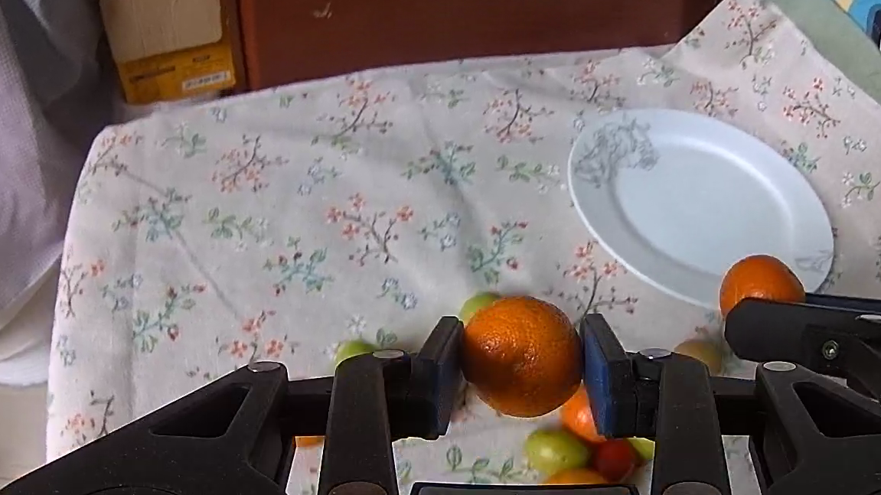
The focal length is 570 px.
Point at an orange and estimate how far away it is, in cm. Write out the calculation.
Position in the image: (523, 363)
Edges: (522, 297), (522, 417)
Size in pixels = 417 - 297 = 120 px
Physical size ≈ 3.0 cm
Depth = focal length · physical size / size in pixels = 570 · 3.0 / 120 = 14.2 cm
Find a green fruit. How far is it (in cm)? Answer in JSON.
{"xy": [553, 452], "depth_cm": 24.1}
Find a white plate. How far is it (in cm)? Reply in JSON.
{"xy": [680, 193], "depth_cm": 41.1}
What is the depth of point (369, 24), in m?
0.419
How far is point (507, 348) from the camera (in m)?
0.132
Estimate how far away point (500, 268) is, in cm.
34.1
